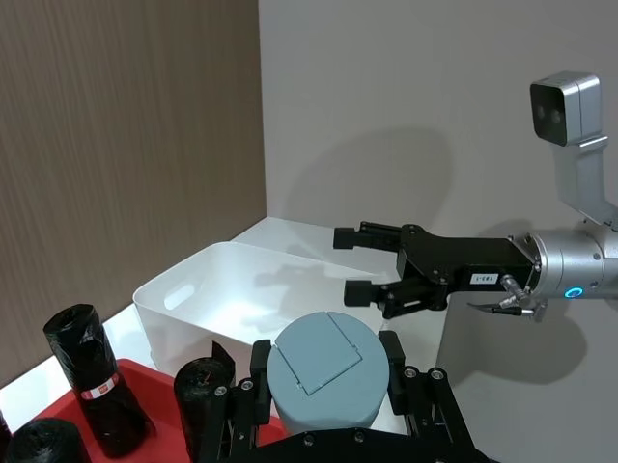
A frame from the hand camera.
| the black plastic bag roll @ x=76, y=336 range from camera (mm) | 331 |
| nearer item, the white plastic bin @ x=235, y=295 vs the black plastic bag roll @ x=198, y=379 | black plastic bag roll |
